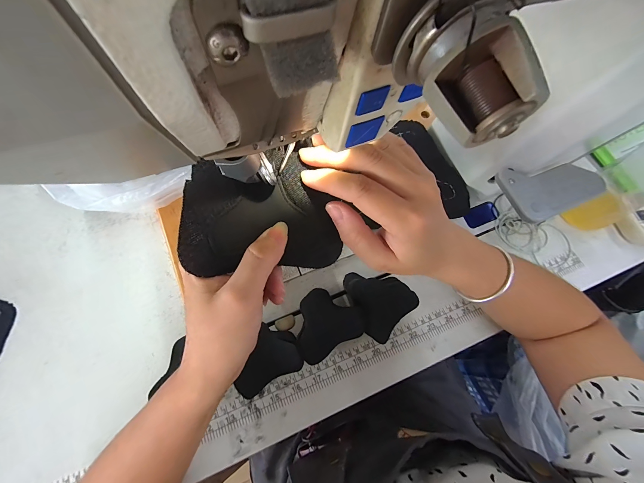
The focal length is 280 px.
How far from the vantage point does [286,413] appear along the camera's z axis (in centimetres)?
30.7

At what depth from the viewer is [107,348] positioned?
328mm

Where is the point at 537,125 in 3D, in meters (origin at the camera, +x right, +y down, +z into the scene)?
(0.208, -0.112, 0.266)

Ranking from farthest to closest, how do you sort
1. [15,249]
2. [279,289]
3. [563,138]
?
1. [15,249]
2. [563,138]
3. [279,289]

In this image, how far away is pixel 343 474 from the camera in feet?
0.866

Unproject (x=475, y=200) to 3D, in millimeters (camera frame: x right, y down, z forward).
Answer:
(226, -60, 406)

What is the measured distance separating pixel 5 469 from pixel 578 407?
0.552 meters

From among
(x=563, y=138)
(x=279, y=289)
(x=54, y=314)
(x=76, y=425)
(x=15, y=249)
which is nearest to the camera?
(x=279, y=289)

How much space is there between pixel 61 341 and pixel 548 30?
1.896 ft

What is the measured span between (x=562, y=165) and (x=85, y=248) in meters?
0.614

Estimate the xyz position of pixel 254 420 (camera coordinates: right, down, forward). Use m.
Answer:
(-0.074, 0.197, 0.303)

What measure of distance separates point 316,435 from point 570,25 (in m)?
0.513

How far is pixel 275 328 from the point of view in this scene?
34.1cm

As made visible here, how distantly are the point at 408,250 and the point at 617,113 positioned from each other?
21.8 cm

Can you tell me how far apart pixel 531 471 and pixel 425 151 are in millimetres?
356

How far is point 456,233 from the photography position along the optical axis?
0.699 feet

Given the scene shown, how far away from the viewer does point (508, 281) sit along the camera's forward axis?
24.3cm

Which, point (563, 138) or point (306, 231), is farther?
point (563, 138)

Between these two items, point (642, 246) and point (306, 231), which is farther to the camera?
point (642, 246)

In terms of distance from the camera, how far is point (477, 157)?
1.124 ft

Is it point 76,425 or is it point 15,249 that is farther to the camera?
point 15,249

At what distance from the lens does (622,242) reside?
399 millimetres

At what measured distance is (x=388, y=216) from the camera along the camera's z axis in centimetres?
16.5
